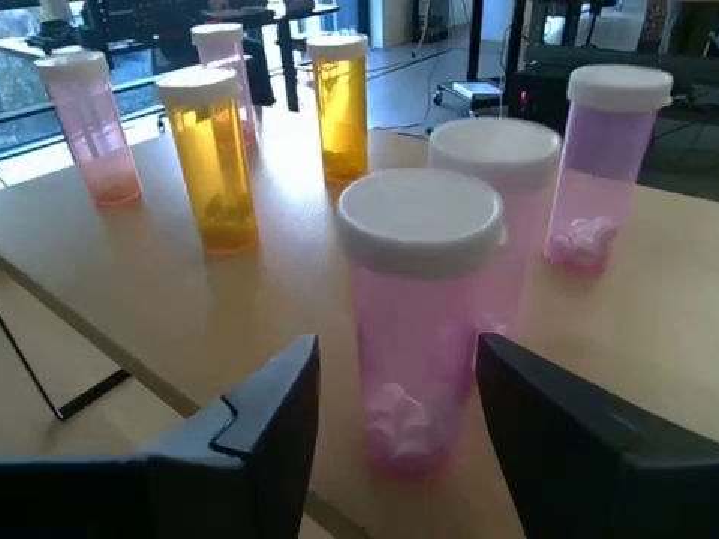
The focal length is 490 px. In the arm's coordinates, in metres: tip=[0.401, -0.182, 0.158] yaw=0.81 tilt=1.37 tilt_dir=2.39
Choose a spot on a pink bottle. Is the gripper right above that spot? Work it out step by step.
Pink bottle: at (418, 315)
Spot straight below the gripper: (407, 352)
Gap right in the picture ≈ 0.001 m
Gap up in the picture ≈ -0.018 m (measured parallel to the ground, though from here the point appears above the landing spot)
Picture right, in the arm's axes = (cos(yaw), sin(yaw)) = (cos(0.81), sin(0.81)) = (0.689, 0.724)
Picture up, in the arm's axes = (-sin(yaw), cos(yaw)) = (-0.724, 0.689)
Move = gap right * picture right + gap up * picture up = 0.001 * (0.689, 0.724) + (-0.018) * (-0.724, 0.689) = (0.014, -0.012) m
Goal = tip + move = (0.401, -0.182) + (0.014, -0.012) = (0.415, -0.194) m
Distance to move = sqrt(0.014^2 + (-0.012)^2) = 0.018 m
Lined up (within 0.02 m)? 0.018 < 0.02, so yes
